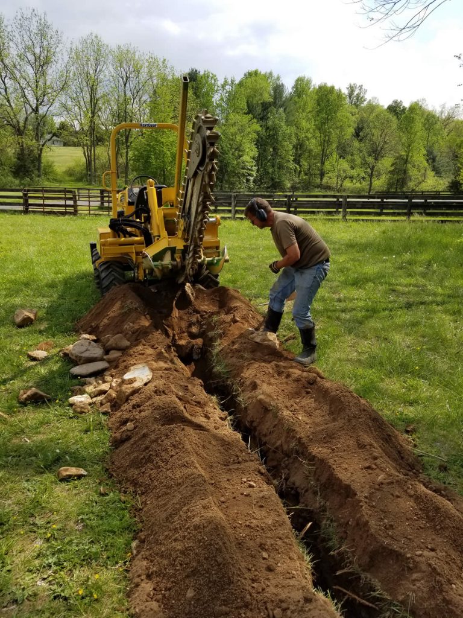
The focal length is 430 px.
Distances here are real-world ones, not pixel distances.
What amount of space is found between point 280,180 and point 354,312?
139 ft

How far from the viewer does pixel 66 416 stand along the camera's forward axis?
428cm

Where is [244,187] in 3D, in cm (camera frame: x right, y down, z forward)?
(123, -1154, 4112)

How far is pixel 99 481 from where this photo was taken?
3377 mm

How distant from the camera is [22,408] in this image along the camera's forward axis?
14.4 ft

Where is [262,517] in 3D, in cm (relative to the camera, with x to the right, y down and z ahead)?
(20, 137, 284)

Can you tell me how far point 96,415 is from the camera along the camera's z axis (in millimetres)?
4258

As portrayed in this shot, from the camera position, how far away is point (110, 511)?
9.98 feet

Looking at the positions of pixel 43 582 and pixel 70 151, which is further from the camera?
pixel 70 151

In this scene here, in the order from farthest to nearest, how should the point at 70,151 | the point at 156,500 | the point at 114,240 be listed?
the point at 70,151
the point at 114,240
the point at 156,500

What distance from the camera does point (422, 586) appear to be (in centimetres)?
245

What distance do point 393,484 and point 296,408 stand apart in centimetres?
122

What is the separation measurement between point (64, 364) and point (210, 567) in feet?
11.6

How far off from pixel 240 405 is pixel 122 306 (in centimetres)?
264

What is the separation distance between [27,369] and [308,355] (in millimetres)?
3454

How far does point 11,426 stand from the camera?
13.4ft

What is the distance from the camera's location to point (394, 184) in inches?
1898

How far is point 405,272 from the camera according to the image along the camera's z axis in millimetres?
9859

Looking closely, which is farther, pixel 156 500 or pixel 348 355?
pixel 348 355

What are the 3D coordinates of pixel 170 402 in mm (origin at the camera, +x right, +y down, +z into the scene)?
(-564, 859, 3990)

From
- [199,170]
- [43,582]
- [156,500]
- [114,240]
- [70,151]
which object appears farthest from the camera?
[70,151]

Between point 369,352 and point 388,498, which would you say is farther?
point 369,352

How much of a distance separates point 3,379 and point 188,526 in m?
3.39
